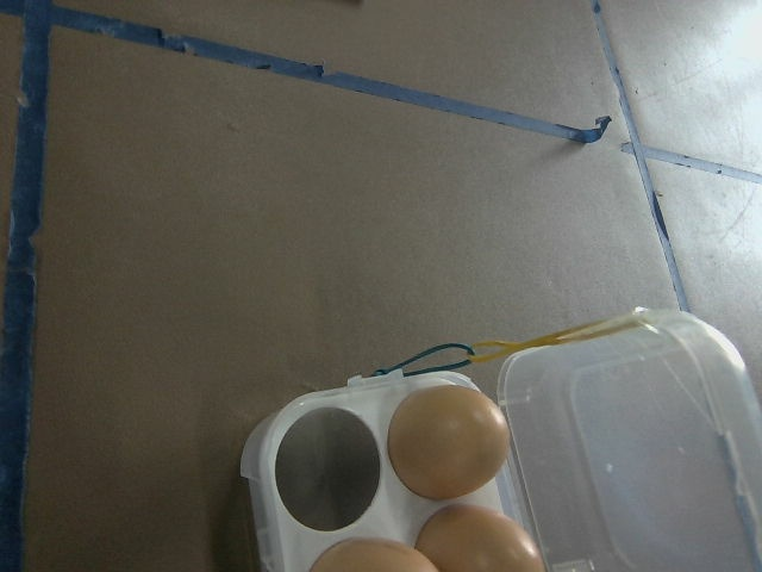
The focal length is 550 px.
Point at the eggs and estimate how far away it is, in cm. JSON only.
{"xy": [449, 440], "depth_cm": 20.5}
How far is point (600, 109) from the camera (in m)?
0.424
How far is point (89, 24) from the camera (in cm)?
24.1
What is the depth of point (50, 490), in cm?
18.3
